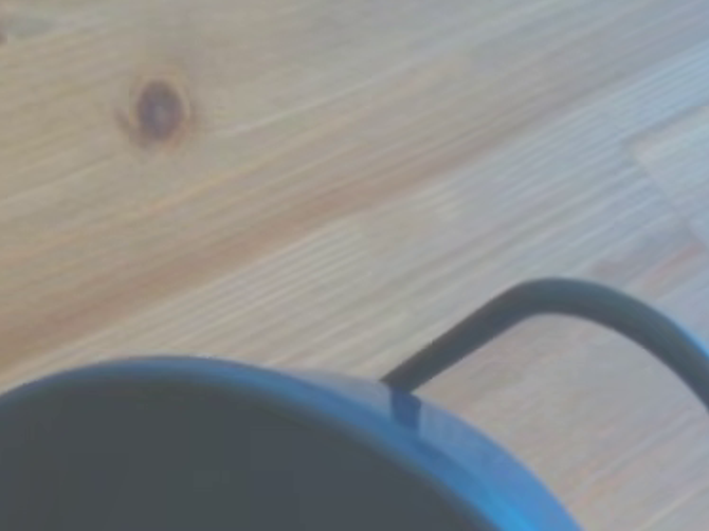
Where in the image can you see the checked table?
Not visible
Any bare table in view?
Yes
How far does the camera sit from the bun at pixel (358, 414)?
Can't see any bun
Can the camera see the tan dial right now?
No
